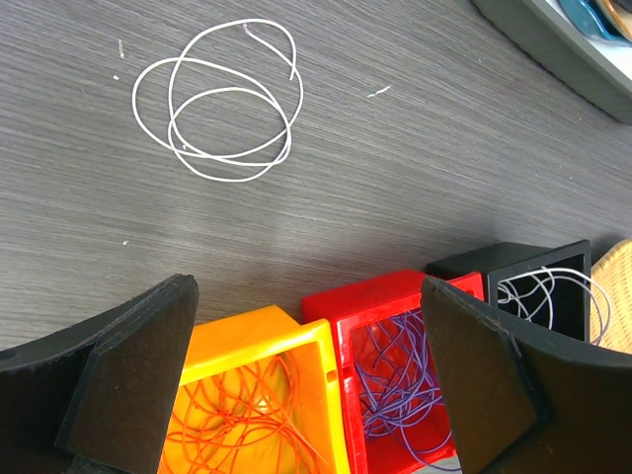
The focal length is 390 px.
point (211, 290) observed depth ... 273mm
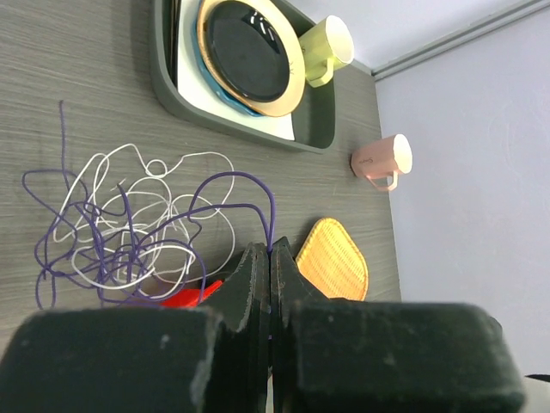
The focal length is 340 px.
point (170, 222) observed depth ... 435mm
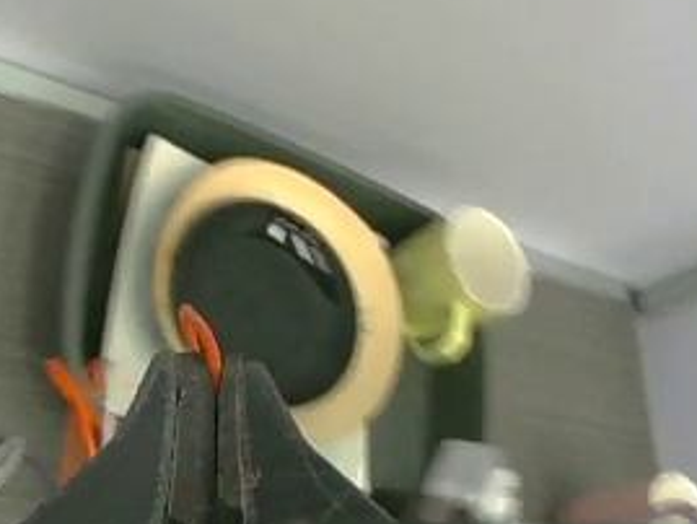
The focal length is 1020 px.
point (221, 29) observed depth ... 696mm
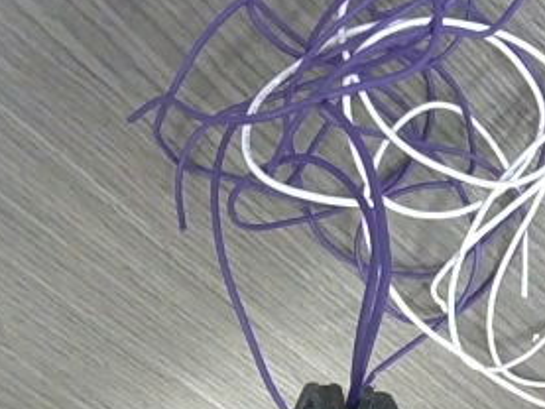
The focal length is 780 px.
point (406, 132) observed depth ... 238mm
